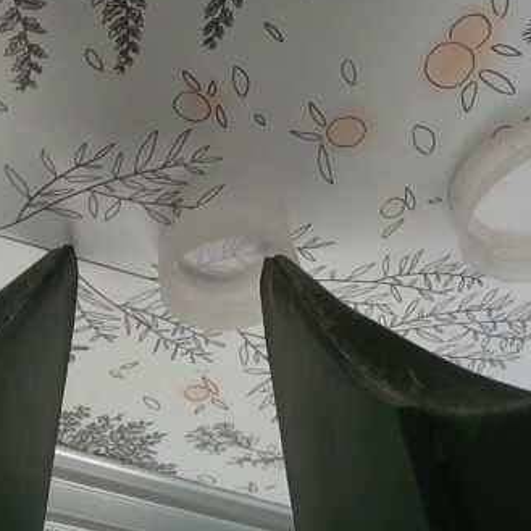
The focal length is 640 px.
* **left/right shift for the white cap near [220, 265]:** 0.5 inches right
